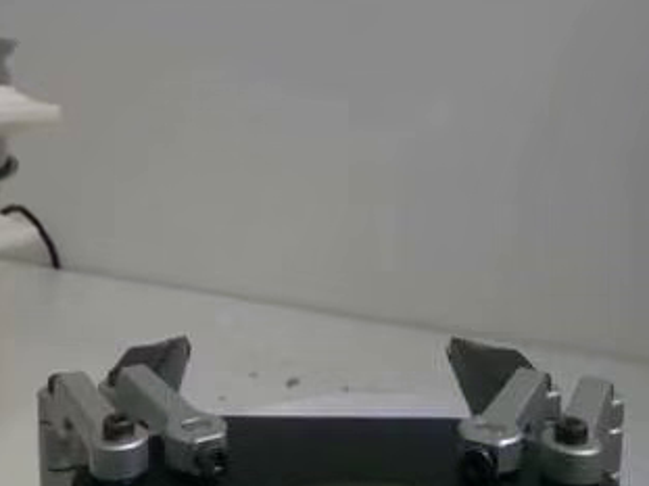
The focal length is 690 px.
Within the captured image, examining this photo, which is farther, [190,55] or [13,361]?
[190,55]

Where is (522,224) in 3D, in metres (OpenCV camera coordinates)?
(0.170, -0.017, 0.599)

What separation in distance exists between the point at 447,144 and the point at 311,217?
138mm

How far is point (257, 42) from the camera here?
1.970ft

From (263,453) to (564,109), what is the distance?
489 mm

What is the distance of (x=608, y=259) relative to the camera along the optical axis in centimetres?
59.6

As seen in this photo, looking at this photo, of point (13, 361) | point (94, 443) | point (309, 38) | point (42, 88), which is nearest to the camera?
point (94, 443)

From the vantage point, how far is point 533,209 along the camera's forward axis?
0.594 meters

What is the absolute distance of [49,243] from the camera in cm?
67.5

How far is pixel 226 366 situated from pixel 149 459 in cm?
36.7

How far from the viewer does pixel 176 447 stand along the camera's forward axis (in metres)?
0.148

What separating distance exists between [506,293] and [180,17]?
0.385m

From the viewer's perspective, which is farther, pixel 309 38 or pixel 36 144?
pixel 36 144

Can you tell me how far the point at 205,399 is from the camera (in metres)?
0.460

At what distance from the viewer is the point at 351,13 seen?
1.893 feet

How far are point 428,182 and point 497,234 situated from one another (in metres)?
0.075

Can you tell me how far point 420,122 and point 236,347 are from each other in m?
0.245

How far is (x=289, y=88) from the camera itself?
1.977 ft

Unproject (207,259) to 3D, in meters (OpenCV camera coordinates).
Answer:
(-0.113, 0.015, 0.653)

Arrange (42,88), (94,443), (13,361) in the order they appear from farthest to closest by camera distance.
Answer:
1. (42,88)
2. (13,361)
3. (94,443)

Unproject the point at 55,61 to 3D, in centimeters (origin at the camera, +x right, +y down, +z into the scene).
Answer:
(-26.2, -17.6, 63.9)

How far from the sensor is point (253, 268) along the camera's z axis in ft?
2.125

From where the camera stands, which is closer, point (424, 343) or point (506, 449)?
point (506, 449)
